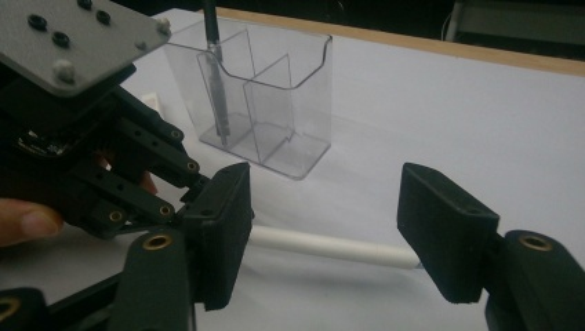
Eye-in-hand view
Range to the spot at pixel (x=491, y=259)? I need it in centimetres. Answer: Approximately 6.7 cm.
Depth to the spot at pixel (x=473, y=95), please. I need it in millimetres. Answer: It's roughly 335 mm from the lens.
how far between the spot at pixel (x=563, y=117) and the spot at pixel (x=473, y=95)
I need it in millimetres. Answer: About 82 mm, straight-line.
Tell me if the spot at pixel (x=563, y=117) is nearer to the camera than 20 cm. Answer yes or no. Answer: no
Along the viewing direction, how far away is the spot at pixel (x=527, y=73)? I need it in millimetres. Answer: It's roughly 364 mm from the lens.
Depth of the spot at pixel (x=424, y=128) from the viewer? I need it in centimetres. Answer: About 29.7 cm from the camera.
